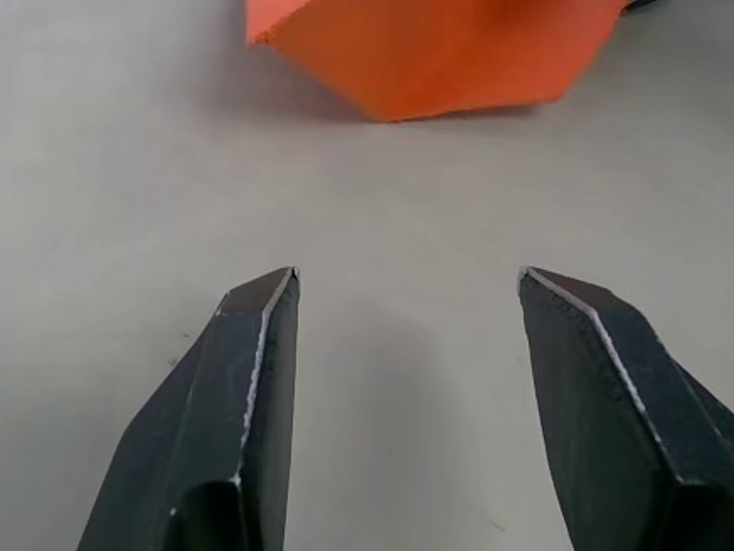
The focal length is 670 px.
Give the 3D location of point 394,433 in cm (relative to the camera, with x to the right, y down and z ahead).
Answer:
(0.5, 2.8, 11.8)

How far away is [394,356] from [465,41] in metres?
0.09

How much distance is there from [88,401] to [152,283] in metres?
0.03

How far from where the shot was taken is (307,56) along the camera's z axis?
0.452 feet

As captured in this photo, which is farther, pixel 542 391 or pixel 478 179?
pixel 478 179

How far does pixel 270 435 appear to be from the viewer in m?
0.07

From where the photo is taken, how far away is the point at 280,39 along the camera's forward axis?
0.431ft

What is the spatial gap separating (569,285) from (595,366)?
19mm

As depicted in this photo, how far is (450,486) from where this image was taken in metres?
0.12

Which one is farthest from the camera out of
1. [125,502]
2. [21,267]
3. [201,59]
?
[201,59]

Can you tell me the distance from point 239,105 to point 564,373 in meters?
0.10

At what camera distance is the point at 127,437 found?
0.06 metres

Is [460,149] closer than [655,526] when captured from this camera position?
No

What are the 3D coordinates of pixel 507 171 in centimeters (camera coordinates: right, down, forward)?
(3.4, -2.6, 16.1)

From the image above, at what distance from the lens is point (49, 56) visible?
0.15 metres

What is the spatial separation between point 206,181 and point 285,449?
7.9 centimetres

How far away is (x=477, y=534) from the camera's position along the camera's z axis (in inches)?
4.37

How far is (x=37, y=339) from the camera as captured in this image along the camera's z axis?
0.12 metres

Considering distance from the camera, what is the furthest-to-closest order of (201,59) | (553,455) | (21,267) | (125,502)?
(201,59), (21,267), (553,455), (125,502)

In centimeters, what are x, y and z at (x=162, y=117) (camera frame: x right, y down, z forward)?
(-4.6, -3.6, 14.8)

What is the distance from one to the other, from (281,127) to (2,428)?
85 mm

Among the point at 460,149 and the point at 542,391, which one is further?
the point at 460,149

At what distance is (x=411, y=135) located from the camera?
0.528 feet
